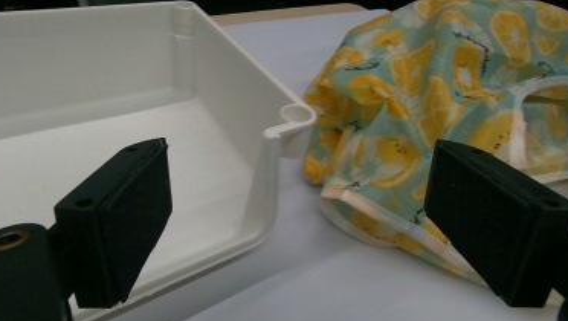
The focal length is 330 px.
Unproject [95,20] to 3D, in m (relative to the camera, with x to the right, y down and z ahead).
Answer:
(-0.149, -0.110, 0.256)

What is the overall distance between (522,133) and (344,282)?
5.40 inches

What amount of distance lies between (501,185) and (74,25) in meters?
0.29

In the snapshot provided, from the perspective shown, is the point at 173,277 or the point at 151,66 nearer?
the point at 173,277

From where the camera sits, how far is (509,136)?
19.2 centimetres

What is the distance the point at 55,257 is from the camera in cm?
6.2

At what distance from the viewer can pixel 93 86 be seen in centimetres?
27.6

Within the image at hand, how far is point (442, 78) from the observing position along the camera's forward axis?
219 millimetres

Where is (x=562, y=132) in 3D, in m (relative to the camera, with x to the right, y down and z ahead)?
(0.250, -0.025, 0.299)

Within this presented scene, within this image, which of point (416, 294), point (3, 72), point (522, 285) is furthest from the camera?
point (3, 72)

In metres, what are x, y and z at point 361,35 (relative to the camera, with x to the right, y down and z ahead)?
(0.064, -0.103, 0.274)

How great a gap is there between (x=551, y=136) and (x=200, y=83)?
312 mm

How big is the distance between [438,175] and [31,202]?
23.5 cm

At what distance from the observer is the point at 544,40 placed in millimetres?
297

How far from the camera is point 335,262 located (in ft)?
0.68

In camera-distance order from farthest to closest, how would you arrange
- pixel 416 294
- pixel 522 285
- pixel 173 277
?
pixel 416 294
pixel 173 277
pixel 522 285

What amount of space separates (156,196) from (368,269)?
0.517 ft

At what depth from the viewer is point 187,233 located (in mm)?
206

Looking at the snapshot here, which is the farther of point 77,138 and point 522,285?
point 77,138

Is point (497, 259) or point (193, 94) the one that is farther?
point (193, 94)

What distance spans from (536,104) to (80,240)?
13.92 inches

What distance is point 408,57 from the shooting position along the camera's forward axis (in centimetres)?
24.6

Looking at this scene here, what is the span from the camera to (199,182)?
0.24m
